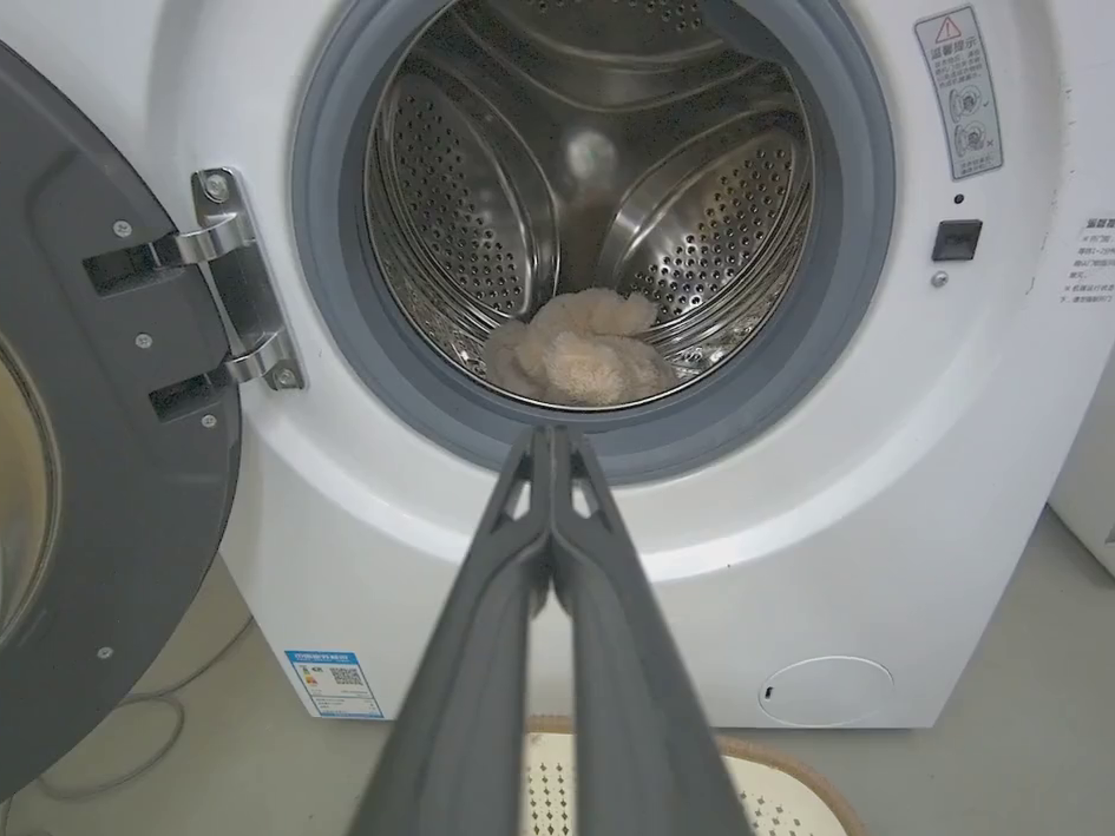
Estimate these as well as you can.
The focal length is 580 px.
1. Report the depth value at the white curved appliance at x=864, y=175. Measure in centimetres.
Depth: 29.5 cm.
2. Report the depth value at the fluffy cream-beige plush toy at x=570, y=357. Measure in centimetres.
Depth: 49.1 cm.
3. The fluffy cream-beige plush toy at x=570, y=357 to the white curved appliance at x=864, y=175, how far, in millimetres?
My estimate is 259 mm.
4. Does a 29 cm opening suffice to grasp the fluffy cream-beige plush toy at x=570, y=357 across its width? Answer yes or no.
yes
